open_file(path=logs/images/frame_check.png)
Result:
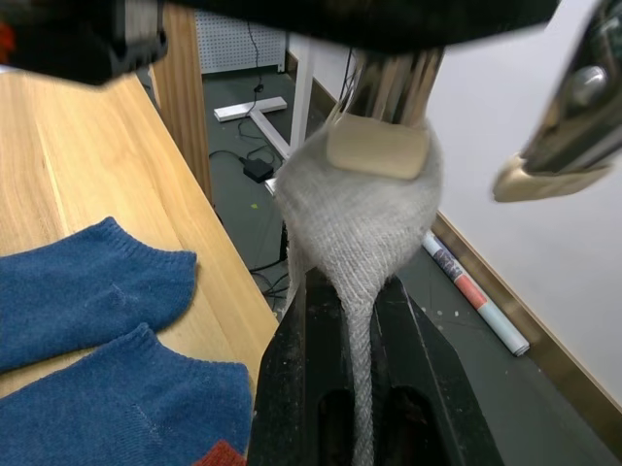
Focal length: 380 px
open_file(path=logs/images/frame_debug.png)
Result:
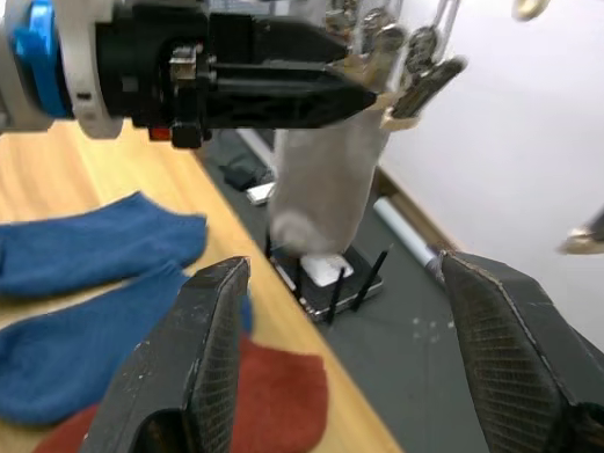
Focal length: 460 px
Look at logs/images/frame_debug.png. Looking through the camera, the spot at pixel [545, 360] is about 2.4 in away.
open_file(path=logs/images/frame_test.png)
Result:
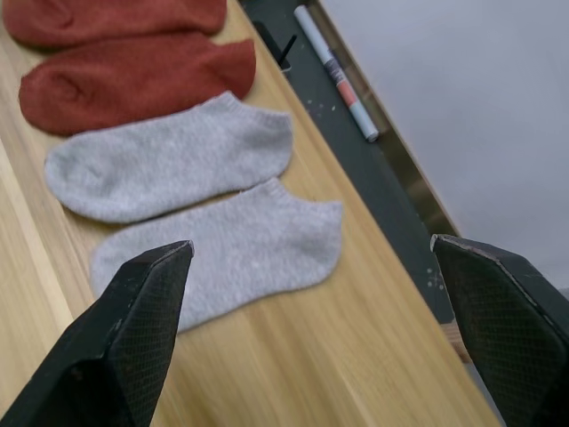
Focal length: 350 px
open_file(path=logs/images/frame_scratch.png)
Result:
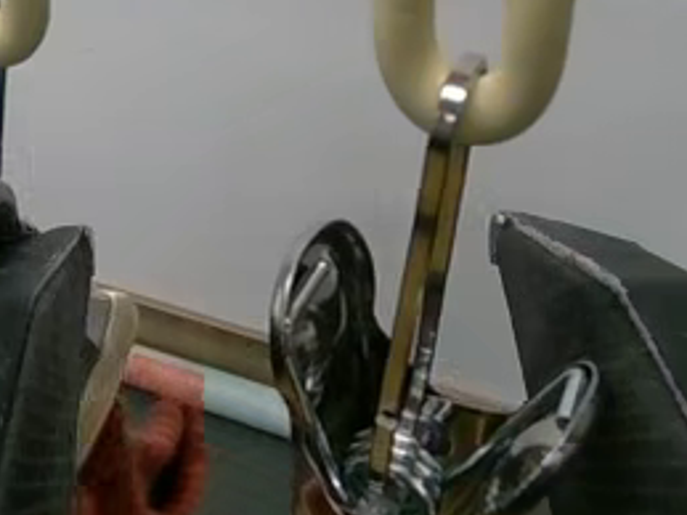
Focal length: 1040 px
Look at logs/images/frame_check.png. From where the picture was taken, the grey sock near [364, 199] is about 3.2 in away.
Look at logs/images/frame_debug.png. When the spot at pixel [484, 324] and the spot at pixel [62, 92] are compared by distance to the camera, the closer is the spot at pixel [484, 324].
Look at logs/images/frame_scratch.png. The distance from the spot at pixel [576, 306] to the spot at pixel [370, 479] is 1.0 in.
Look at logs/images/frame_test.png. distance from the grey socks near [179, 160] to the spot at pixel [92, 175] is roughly 2.2 in
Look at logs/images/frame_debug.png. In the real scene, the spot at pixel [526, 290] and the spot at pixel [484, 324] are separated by 0.4 in, point to point.
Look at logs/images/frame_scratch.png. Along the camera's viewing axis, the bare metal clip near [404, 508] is 3.8 in out.
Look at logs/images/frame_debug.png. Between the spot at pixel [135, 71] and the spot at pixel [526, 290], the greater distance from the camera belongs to the spot at pixel [135, 71].
